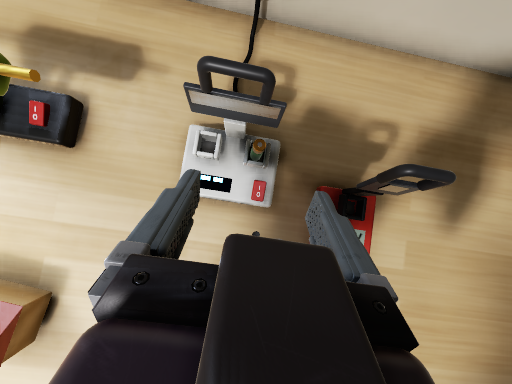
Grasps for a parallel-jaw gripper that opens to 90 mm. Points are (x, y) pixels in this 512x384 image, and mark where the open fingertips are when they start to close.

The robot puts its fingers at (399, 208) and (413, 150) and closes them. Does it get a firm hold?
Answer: Yes

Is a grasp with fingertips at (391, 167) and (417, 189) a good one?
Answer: No

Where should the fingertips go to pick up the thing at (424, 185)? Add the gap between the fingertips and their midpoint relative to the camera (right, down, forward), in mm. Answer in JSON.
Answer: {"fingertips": [[402, 195], [406, 161]], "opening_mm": 31, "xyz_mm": [135, -12, 184]}

